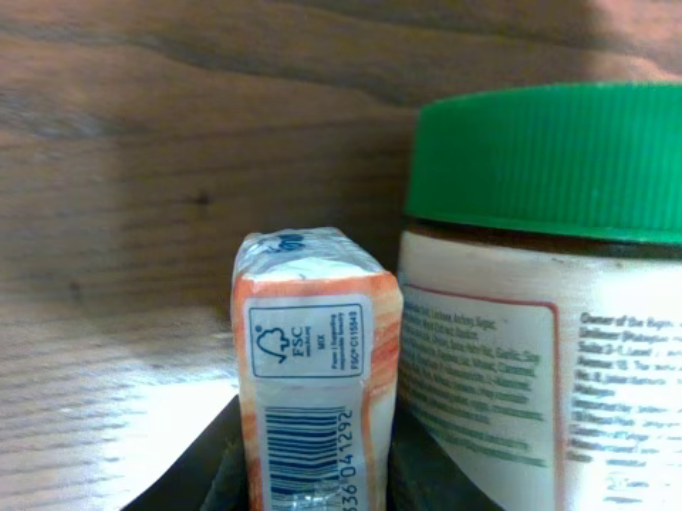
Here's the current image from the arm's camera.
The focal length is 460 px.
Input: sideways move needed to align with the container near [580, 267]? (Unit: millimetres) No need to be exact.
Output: right: 39 mm
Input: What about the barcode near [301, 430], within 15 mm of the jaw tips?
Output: no
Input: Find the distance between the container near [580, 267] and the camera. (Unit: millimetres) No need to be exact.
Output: 65 mm
